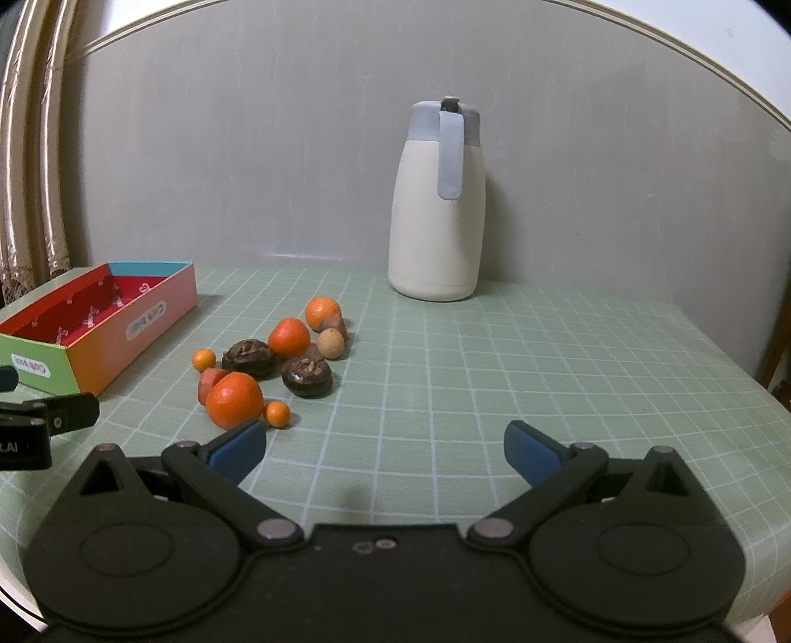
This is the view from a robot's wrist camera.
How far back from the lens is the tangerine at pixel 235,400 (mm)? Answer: 225 millimeters.
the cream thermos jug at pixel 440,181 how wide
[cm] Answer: 11.9 centimeters.
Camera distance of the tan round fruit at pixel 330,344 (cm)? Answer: 33.0 centimeters.
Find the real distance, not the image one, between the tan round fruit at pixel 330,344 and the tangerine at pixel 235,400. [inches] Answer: 4.8 inches.
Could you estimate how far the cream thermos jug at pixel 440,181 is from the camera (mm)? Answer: 370 millimeters.
